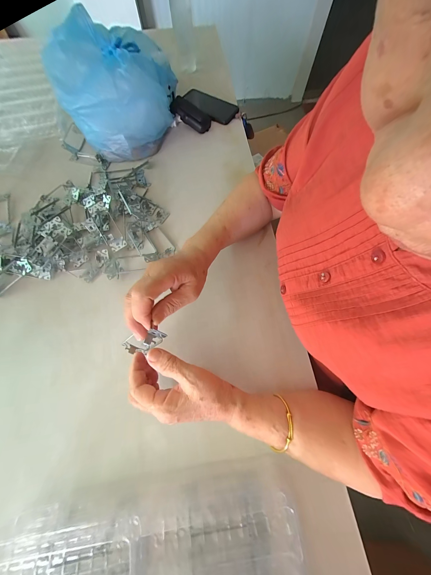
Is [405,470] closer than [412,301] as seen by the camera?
No

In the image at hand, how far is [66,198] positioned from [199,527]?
593 millimetres

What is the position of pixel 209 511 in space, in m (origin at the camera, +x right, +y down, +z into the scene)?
(-0.007, 0.275, 0.270)

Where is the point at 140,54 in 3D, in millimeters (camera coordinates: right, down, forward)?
(-168, -527, 459)

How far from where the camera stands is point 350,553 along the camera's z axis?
1.237 feet

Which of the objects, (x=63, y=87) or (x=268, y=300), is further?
(x=63, y=87)

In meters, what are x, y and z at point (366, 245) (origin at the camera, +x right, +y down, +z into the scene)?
(0.150, -0.042, 0.206)

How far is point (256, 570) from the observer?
0.236m

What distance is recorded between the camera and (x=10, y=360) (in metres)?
0.388

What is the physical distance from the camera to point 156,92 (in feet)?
1.540

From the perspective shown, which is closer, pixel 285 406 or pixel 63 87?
pixel 285 406

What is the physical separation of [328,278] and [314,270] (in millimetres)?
21

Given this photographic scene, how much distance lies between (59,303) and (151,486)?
331 millimetres

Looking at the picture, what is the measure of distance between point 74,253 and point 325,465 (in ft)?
1.713

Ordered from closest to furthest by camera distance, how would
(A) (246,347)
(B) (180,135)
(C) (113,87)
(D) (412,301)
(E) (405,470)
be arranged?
(D) (412,301)
(E) (405,470)
(A) (246,347)
(C) (113,87)
(B) (180,135)

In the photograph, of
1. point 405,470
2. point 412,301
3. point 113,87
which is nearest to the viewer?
point 412,301

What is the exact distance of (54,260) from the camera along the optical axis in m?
0.413

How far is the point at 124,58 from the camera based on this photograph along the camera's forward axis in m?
0.425

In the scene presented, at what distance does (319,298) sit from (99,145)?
0.575 metres

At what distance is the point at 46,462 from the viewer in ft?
0.996

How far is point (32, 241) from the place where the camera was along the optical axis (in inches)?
16.92

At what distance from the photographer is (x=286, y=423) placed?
0.270 meters

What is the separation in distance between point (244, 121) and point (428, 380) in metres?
0.663
